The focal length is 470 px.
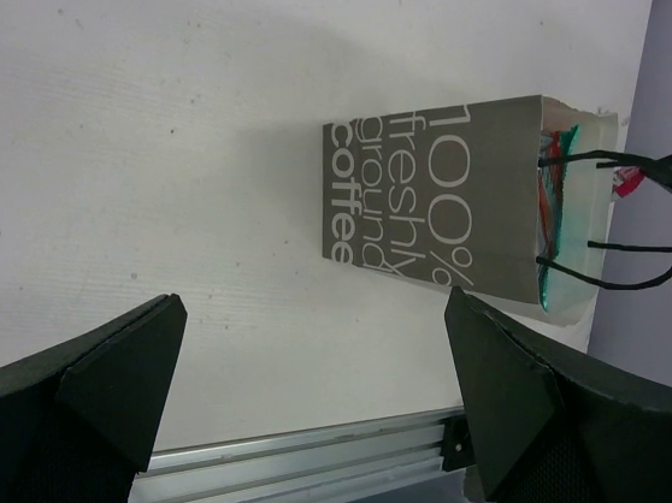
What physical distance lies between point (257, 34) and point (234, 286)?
21.6cm

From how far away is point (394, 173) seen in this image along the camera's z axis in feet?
1.204

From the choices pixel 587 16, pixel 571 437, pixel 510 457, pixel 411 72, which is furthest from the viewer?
pixel 587 16

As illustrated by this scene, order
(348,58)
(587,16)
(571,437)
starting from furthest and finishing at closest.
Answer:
(587,16), (348,58), (571,437)

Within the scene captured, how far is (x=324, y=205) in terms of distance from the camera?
0.450 m

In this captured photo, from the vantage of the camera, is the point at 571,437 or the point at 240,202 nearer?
the point at 571,437

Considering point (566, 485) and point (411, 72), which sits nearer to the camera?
point (566, 485)

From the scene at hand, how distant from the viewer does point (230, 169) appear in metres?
0.396

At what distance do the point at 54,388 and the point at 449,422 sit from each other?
590 millimetres

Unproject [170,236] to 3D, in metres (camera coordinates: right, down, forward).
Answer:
(-0.132, -0.012, 0.375)

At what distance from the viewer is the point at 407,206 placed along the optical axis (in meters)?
0.358

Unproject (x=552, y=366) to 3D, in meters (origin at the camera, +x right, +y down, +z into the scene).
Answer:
(0.041, 0.022, 0.088)

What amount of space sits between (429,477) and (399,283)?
26.6 cm

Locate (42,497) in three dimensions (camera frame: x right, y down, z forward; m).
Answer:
(-0.050, 0.042, 0.080)

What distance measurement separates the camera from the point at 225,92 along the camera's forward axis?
0.384 meters

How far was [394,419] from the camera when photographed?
1.802ft

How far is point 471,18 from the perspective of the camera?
1.746 feet

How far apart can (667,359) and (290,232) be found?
0.683 meters

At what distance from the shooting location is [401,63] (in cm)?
48.4

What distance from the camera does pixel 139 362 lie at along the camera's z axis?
4.51 inches

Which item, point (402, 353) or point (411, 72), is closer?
point (411, 72)

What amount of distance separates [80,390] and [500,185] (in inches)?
10.25

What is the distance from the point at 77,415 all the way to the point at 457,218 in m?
0.273
